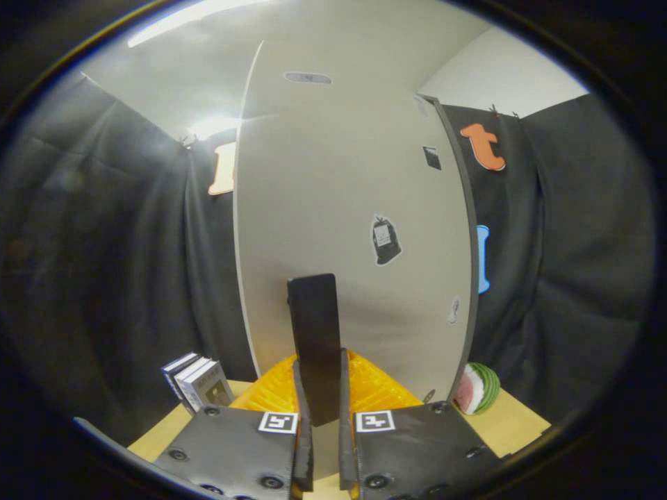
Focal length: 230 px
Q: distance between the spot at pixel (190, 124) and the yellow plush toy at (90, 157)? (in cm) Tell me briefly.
I don't see a yellow plush toy.
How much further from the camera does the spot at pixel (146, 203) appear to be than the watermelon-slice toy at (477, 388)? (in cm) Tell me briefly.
by 25.3 cm
